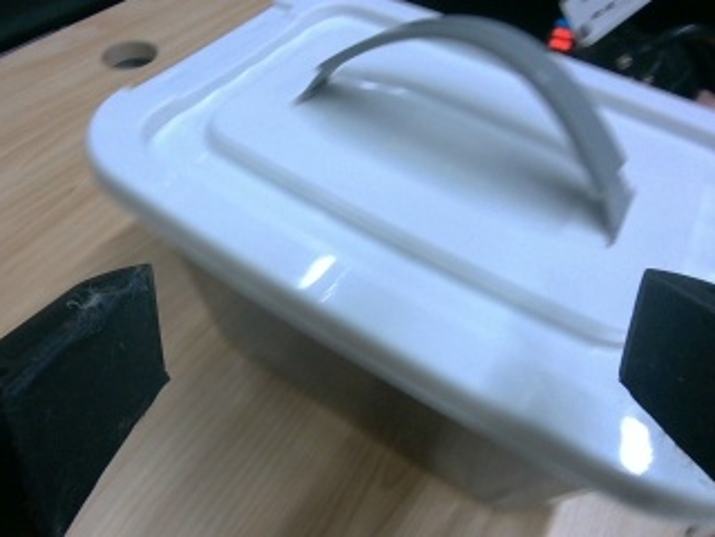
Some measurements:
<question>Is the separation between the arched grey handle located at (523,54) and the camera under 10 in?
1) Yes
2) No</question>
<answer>1)</answer>
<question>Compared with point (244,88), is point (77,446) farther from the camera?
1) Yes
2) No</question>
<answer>2)</answer>
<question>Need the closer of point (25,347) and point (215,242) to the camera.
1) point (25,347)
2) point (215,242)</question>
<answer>1)</answer>
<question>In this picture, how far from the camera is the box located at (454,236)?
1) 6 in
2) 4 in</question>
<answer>1)</answer>
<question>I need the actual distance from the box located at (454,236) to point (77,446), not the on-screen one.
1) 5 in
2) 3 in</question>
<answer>1)</answer>
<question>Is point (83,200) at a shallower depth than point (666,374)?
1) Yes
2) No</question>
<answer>2)</answer>
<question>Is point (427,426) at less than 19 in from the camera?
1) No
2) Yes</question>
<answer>2)</answer>
